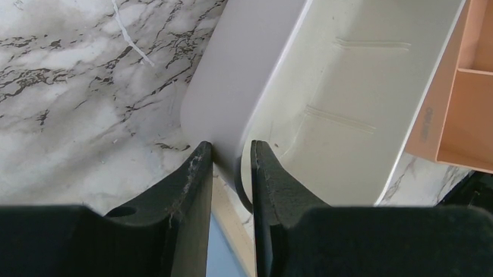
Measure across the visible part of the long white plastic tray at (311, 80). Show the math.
Actual span ≈ 11.8 cm
Edge pixels: (229, 0), (429, 83)
Span in the image = sqrt((429 - 229)^2 + (83 - 0)^2) = 217 px
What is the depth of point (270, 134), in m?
0.23
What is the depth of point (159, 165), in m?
0.20
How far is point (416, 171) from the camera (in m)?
0.35
